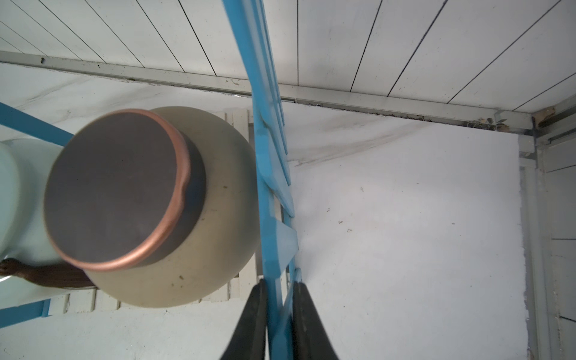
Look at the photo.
Query: Give me the depth of pixel (418, 246). I need it in centimeters. Use a full sentence.
Result: Along the camera's viewing axis, pixel (418, 246) is 21.7 centimeters out.
Query: Check whether the distance from the camera to pixel (46, 210) is below 4 centimeters. Answer yes or no.
Result: no
Query: Pixel (406, 326): more than 16 centimeters from the lens or not? Answer yes or no.
Result: yes
